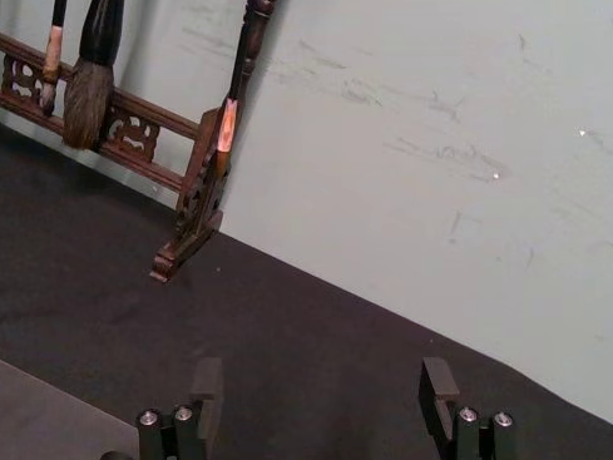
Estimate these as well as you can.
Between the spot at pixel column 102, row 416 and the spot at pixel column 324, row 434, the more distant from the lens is the spot at pixel column 324, row 434.
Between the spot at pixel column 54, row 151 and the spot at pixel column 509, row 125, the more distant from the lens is the spot at pixel column 54, row 151.
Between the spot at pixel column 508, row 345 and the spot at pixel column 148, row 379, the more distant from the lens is the spot at pixel column 508, row 345.
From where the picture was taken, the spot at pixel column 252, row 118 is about 40 centimeters away.
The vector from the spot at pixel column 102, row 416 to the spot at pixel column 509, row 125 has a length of 32 centimeters.
